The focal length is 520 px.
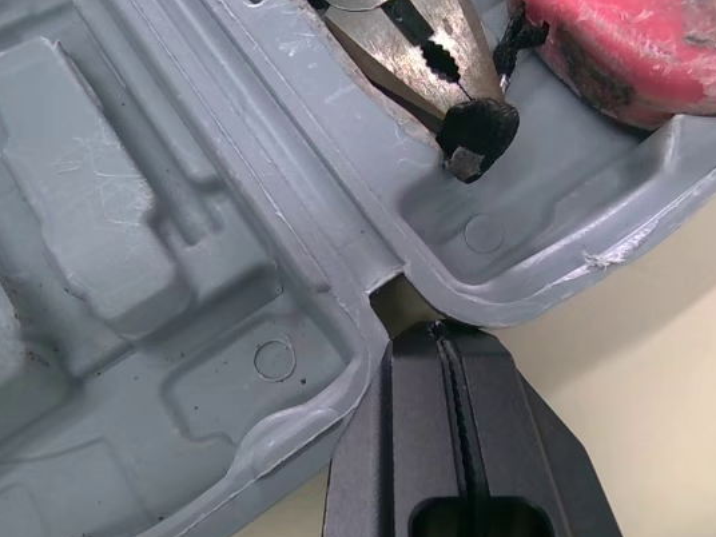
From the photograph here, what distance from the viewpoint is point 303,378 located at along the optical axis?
0.10m

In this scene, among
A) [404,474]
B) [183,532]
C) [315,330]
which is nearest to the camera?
[404,474]

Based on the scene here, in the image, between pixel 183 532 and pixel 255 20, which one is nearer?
pixel 183 532

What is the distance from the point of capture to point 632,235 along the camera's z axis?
89mm

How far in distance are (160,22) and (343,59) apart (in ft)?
0.12

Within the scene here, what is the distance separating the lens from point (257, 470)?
8.3 cm

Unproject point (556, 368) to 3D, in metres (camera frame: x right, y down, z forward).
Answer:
(0.040, 0.020, 0.102)

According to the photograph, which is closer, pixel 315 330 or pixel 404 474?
pixel 404 474

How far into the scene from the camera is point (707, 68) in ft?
0.30

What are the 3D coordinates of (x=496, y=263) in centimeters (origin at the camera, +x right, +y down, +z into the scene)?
(2.8, -0.1, 10.5)

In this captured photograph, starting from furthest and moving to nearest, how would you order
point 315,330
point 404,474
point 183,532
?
point 315,330 → point 183,532 → point 404,474

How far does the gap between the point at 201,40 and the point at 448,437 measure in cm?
9.0

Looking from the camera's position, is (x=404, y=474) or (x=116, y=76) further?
(x=116, y=76)

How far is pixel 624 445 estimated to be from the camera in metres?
0.10

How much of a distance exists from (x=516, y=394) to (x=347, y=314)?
0.100 feet

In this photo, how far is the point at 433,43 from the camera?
0.345 feet

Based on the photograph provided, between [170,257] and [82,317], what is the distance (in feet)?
0.07

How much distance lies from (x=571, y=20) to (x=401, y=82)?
0.112ft

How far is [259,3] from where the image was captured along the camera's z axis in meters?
0.11

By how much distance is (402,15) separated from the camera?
10.8 cm

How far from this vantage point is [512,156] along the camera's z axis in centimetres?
11.0

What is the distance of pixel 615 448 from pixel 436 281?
0.05m

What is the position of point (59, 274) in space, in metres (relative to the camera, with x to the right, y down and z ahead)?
(-0.055, 0.001, 0.100)
